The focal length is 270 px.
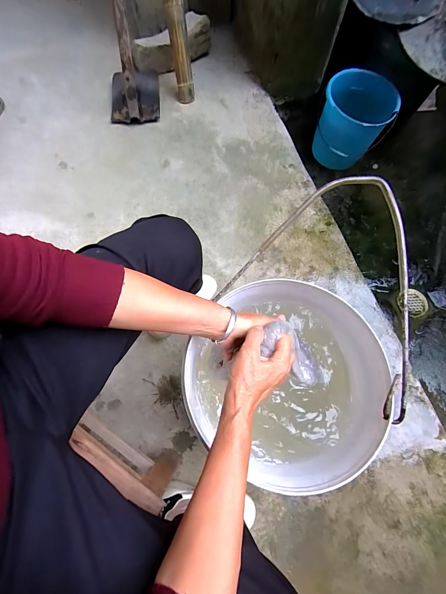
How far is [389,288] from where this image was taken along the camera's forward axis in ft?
3.538

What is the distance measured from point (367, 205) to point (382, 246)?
0.216 m

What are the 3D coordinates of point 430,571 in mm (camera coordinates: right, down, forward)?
(466, 618, 612)

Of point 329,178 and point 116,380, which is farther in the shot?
point 329,178

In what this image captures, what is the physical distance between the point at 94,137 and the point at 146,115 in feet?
0.715

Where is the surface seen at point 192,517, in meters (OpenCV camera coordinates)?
(-0.028, 0.202, 0.249)

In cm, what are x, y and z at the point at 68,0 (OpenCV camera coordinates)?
(-72.4, -138.8, 127.2)

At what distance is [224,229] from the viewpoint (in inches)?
35.55

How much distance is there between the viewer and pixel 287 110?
1294 mm

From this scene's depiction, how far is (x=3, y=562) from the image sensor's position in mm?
239

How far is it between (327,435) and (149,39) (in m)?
1.472

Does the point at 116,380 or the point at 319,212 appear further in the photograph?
the point at 319,212

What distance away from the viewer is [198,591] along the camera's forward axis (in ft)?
0.684

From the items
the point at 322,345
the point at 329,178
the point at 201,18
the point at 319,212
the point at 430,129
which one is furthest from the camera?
the point at 430,129

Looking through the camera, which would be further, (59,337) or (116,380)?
(116,380)

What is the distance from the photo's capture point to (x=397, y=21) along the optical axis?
102.1cm

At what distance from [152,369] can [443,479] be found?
78.4 cm

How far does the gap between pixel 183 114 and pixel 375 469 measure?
131.4cm

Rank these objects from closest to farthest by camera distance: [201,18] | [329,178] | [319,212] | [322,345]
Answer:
1. [322,345]
2. [319,212]
3. [201,18]
4. [329,178]

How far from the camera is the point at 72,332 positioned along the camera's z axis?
0.341 meters

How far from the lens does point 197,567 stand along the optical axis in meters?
0.220

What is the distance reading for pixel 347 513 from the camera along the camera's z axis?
654 mm

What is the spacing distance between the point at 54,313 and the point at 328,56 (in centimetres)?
140.4
